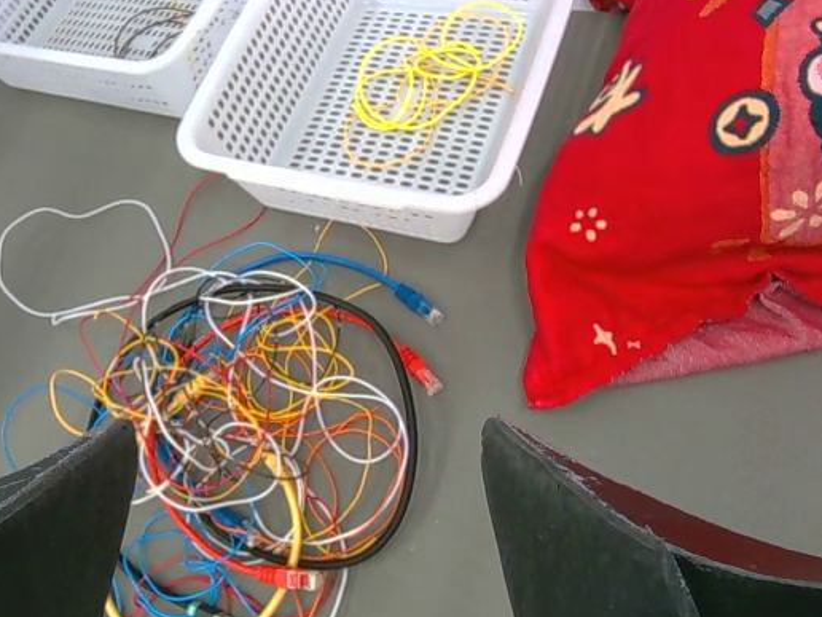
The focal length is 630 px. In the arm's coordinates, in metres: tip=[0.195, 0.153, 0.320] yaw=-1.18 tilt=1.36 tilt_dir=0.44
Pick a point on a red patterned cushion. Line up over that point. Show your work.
Red patterned cushion: at (679, 260)
Spot straight below the gripper: (412, 590)
Error right in the picture ≈ 0.203 m
Error up in the picture ≈ 0.203 m
Picture right, in the arm's axes = (cos(yaw), sin(yaw)) = (cos(-1.18), sin(-1.18)) = (0.381, -0.925)
Picture up, in the arm's axes = (-sin(yaw), cos(yaw)) = (0.925, 0.381)
Move = error right * picture right + error up * picture up = 0.203 * (0.381, -0.925) + 0.203 * (0.925, 0.381) = (0.265, -0.110) m
New position = tip + move = (0.195, 0.153) + (0.265, -0.110) = (0.460, 0.043) m
Length of the move = sqrt(0.265^2 + (-0.110)^2) = 0.287 m
Lined up before moving (within 0.02 m)? 0.287 >= 0.02, so no
